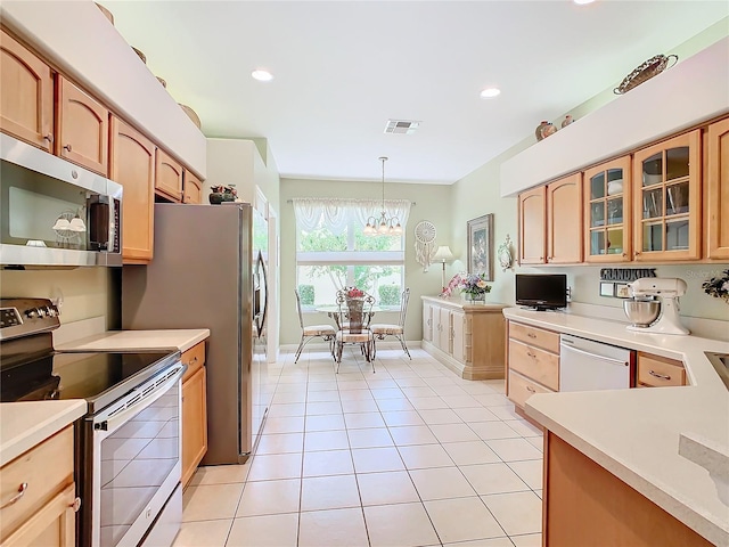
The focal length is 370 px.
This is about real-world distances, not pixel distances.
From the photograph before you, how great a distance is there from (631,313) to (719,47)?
1.47 metres

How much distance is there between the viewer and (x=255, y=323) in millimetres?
2664

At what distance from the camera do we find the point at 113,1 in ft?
6.55

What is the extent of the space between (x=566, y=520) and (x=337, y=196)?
536 centimetres

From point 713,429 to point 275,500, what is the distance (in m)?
1.98

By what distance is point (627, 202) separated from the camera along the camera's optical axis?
2414 mm

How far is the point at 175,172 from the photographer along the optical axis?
2754 mm

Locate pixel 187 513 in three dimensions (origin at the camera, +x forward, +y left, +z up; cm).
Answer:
(196, 93, -126)

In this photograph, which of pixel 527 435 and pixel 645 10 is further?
pixel 527 435

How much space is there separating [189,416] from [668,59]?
3.52 meters

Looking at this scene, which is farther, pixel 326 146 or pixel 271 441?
pixel 326 146

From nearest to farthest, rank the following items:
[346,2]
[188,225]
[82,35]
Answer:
[82,35] → [346,2] → [188,225]

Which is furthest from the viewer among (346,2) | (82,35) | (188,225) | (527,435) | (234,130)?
(234,130)

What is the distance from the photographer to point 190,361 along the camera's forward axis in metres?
2.14

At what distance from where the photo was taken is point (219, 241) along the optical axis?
2.41 meters

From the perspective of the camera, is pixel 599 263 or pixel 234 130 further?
pixel 234 130

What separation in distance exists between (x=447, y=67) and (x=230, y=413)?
279 cm

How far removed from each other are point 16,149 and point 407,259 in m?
5.29

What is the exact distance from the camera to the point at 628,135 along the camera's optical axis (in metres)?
2.34

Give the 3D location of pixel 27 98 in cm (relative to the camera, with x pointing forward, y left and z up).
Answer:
(135, 122, 63)

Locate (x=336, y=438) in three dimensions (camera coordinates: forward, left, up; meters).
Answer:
(2.84, 0.21, -1.25)

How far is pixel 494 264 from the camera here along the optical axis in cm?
484

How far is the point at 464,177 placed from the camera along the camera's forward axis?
225 inches
